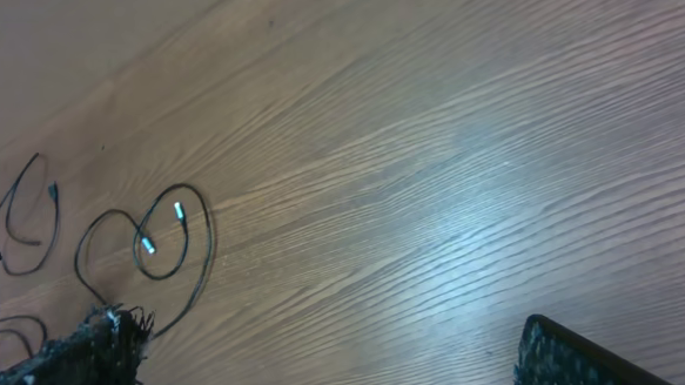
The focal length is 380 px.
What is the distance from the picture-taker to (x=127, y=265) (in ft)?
2.109

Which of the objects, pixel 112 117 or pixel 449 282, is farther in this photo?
pixel 112 117

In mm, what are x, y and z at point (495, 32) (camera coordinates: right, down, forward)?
(189, -199, 474)

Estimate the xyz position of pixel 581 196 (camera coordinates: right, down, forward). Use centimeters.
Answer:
(25.0, 0.4, 40.1)

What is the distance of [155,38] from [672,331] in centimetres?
87.4

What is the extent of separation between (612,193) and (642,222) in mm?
37

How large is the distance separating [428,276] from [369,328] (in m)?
0.095

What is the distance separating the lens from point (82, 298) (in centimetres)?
67.1

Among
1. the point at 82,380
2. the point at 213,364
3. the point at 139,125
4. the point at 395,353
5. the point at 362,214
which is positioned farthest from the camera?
the point at 139,125

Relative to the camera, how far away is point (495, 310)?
410 millimetres

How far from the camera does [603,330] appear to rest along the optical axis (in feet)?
1.213

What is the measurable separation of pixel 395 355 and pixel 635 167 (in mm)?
323

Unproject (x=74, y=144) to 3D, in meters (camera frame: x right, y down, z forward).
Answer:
(-0.558, -0.099, 0.778)

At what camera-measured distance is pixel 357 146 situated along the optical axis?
0.517 metres

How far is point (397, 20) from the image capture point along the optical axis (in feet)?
1.748

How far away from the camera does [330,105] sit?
547 millimetres

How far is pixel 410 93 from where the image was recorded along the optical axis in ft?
1.648

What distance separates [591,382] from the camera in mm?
71

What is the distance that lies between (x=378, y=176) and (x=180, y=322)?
375mm

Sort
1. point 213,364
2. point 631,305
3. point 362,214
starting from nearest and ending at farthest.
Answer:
point 631,305 → point 362,214 → point 213,364

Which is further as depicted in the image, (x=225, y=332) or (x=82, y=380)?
(x=225, y=332)

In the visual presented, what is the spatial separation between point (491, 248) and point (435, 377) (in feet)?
0.511
